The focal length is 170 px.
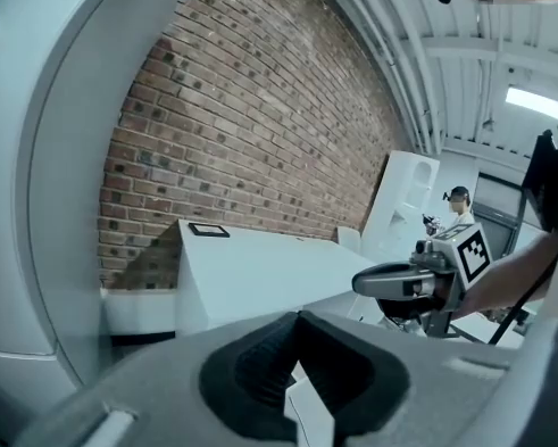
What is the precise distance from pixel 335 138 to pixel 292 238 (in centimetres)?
65.7

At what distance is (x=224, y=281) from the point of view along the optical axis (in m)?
0.441

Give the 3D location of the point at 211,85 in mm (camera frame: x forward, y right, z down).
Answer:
(495, -240, -477)

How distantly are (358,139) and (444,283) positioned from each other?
1.195 metres

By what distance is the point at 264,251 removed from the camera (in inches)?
27.56

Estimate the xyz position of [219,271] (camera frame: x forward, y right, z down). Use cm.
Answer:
(47.4, -17.0, 13.6)

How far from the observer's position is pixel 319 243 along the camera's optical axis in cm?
112.8

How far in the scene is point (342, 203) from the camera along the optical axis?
1251mm

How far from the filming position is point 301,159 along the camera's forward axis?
34.02 inches

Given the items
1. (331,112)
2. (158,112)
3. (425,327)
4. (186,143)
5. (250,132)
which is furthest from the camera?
(331,112)

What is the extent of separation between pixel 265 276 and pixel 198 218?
0.368m

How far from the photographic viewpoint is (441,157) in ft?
6.032

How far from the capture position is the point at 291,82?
2.118 feet

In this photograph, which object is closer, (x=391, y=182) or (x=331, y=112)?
(x=331, y=112)

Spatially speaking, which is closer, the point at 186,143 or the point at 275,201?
the point at 186,143

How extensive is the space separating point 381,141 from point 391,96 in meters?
0.434

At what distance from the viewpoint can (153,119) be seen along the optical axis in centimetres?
44.4

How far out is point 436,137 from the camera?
1.584m

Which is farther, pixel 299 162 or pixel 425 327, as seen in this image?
pixel 299 162

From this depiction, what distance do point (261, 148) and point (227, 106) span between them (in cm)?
22.0

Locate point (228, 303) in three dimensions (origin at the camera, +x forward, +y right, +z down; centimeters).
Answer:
(37.6, -11.9, 18.5)

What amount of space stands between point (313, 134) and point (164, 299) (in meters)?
1.082

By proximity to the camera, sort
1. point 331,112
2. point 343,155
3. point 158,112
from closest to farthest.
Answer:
1. point 158,112
2. point 331,112
3. point 343,155
